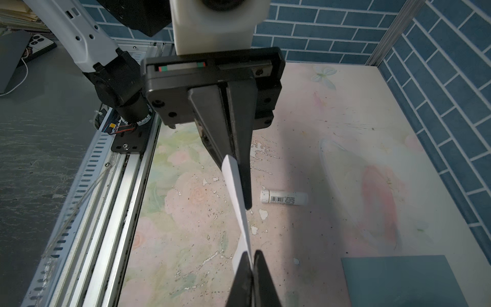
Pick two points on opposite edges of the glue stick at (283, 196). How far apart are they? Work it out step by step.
Real size ≈ 9.9 cm
Edges: (261, 195), (307, 199)
Size in the image = √((307 - 261)² + (199 - 195)²) = 46 px
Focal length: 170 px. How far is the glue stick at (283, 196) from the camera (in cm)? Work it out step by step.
Distance = focal length × real size / size in the image = 170 × 9.9 / 46 = 36.6 cm
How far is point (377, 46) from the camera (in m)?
0.629
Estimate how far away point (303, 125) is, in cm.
47.9
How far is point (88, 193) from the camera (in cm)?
35.3
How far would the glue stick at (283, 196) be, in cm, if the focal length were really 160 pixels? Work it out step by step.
Distance = focal length × real size / size in the image = 160 × 9.9 / 46 = 34.4 cm
